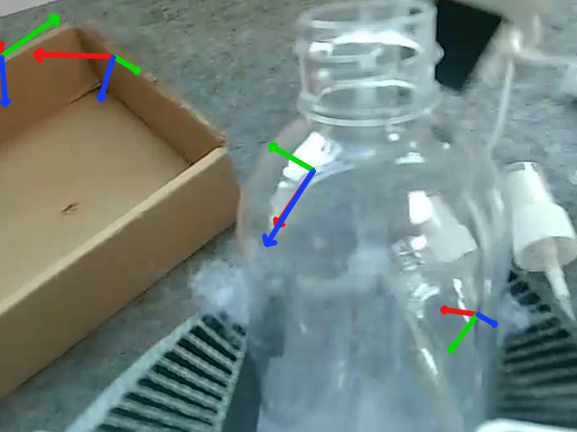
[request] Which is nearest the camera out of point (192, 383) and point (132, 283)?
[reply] Point (192, 383)
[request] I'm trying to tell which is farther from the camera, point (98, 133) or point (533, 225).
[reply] Point (98, 133)
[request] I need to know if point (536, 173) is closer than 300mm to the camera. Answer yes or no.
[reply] Yes
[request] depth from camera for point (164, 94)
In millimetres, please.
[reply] Around 256mm
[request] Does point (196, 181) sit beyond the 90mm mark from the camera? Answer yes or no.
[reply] Yes
